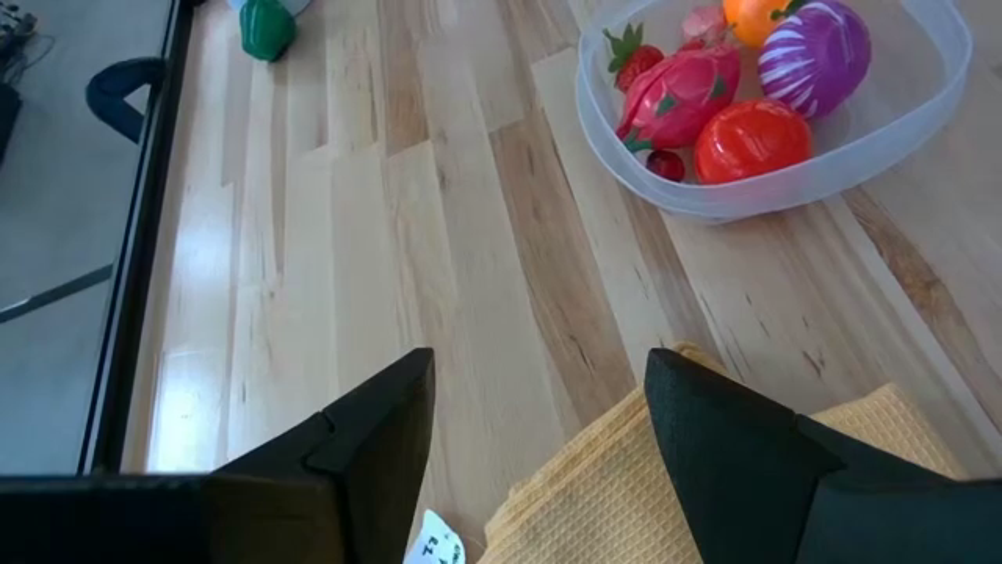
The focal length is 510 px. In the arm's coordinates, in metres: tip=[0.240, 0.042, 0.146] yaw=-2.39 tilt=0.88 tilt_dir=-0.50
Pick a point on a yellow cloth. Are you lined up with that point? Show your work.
Yellow cloth: pixel (592, 511)
Where the gripper would land if lowered vertically: (633, 457)
Error right in the image ~ -0.021 m
Error up in the image ~ -0.020 m
Image right, in the arm's axes = (cos(yaw), sin(yaw)) = (cos(-2.39), sin(-2.39)) = (-0.731, -0.683)
Image up, in the arm's axes = (-sin(yaw), cos(yaw)) = (0.683, -0.731)
Move = error right * image right + error up * image up = -0.021 * (-0.731, -0.683) + (-0.020) * (0.683, -0.731) = (0.002, 0.029) m
Target = tip + move = (0.240, 0.042) + (0.002, 0.029) = (0.242, 0.071) m
Distance to move = sqrt(0.002**2 + 0.029**2) = 0.029 m
Lined up (within 0.02 m)? 0.029 >= 0.02, so no
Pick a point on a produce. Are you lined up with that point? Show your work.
Produce: pixel (816, 55)
Where the gripper would land if lowered vertically: (633, 457)
Error right in the image ~ 0.112 m
Error up in the image ~ 0.181 m
Image right, in the arm's axes = (cos(yaw), sin(yaw)) = (cos(-2.39), sin(-2.39)) = (-0.731, -0.683)
Image up, in the arm's axes = (-sin(yaw), cos(yaw)) = (0.683, -0.731)
Move = error right * image right + error up * image up = 0.112 * (-0.731, -0.683) + 0.181 * (0.683, -0.731) = (0.042, -0.209) m
Target = tip + move = (0.240, 0.042) + (0.042, -0.209) = (0.282, -0.167) m
Distance to move = sqrt(0.042**2 + (-0.209)**2) = 0.213 m
Lined up (within 0.02 m)? 0.213 >= 0.02, so no
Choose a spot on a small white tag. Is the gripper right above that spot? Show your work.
Small white tag: pixel (443, 541)
Where the gripper would land if lowered vertically: (633, 457)
Error right in the image ~ -0.108 m
Error up in the image ~ -0.031 m
Image right, in the arm's axes = (cos(yaw), sin(yaw)) = (cos(-2.39), sin(-2.39)) = (-0.731, -0.683)
Image up, in the arm's axes = (-sin(yaw), cos(yaw)) = (0.683, -0.731)
Move = error right * image right + error up * image up = -0.108 * (-0.731, -0.683) + (-0.031) * (0.683, -0.731) = (0.058, 0.096) m
Target = tip + move = (0.240, 0.042) + (0.058, 0.096) = (0.298, 0.138) m
Distance to move = sqrt(0.058**2 + 0.096**2) = 0.112 m
Lined up (within 0.02 m)? 0.112 >= 0.02, so no
